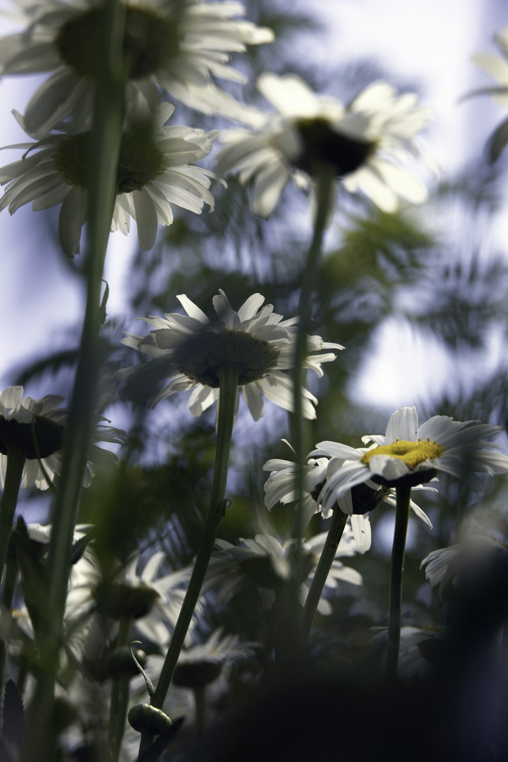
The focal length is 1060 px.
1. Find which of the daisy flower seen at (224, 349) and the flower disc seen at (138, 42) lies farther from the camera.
the daisy flower
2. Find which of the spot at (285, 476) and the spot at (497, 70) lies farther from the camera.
the spot at (285, 476)
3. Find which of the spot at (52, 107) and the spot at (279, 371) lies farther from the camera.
the spot at (279, 371)
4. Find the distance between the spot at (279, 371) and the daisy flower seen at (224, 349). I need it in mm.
~33 mm
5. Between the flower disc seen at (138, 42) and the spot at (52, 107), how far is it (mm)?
~29 mm
